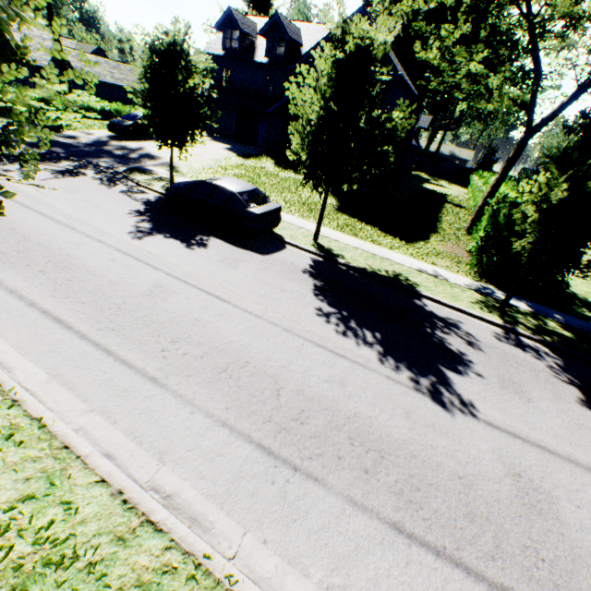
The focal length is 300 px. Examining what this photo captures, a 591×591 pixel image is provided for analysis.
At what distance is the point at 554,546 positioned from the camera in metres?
3.97

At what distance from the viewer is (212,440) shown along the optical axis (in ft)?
14.0

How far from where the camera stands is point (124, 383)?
4770mm

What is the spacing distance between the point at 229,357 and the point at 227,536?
2.85m

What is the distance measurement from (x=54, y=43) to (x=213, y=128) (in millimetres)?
33912

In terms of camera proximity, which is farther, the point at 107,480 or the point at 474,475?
the point at 474,475

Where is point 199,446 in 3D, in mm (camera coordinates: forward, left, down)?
(4160, 1346, 2126)

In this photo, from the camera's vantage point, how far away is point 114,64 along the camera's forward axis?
34.9m

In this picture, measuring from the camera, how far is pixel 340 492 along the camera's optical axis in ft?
13.1

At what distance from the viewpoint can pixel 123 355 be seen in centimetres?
524

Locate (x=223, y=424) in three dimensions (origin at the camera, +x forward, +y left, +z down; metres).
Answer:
(4.51, 1.11, 1.97)

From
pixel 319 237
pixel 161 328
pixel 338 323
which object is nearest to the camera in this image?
pixel 161 328

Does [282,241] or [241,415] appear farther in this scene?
[282,241]

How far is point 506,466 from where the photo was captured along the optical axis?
4879 mm

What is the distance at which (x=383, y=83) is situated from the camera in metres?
19.2

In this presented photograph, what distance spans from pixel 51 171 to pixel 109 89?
94.9 ft

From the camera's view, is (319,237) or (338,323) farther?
(319,237)

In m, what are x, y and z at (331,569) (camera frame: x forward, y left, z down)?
(3.29, -0.40, 3.05)

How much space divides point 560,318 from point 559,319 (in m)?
0.15

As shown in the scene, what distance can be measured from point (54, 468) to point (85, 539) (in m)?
0.95

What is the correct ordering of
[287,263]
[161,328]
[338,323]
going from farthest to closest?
[287,263] → [338,323] → [161,328]

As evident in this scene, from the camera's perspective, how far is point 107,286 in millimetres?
6852

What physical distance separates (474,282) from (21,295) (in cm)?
1402
